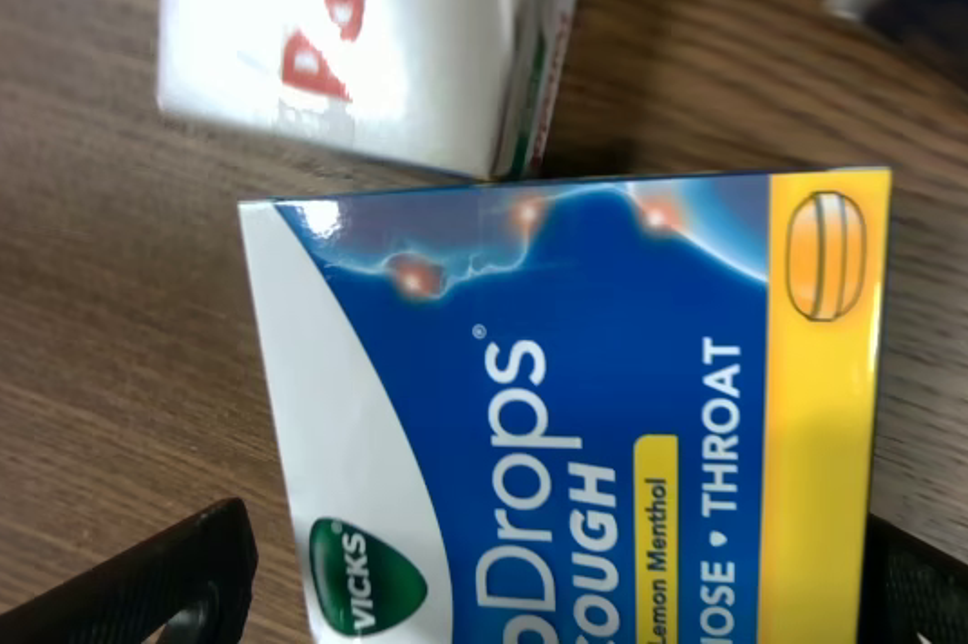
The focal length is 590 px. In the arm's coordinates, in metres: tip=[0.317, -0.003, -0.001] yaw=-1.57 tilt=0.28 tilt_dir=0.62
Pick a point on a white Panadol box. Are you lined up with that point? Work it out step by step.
White Panadol box: at (408, 76)
Going straight down, the gripper lands at: (548, 531)
Error right in the picture ≈ -0.016 m
Error up in the picture ≈ 0.068 m
Picture right, in the arm's axes = (cos(yaw), sin(yaw)) = (cos(-1.57), sin(-1.57)) = (0.001, -1.000)
Picture up, in the arm's axes = (-sin(yaw), cos(yaw)) = (1.000, 0.001)
Move = error right × picture right + error up × picture up = -0.016 × (0.001, -1.000) + 0.068 × (1.000, 0.001) = (0.068, 0.016) m
New position = tip + move = (0.317, -0.003) + (0.068, 0.016) = (0.385, 0.013) m
Length of the move = √(0.068² + 0.016²) = 0.070 m
Lined up (within 0.02 m)? 0.070 ≥ 0.02, so no
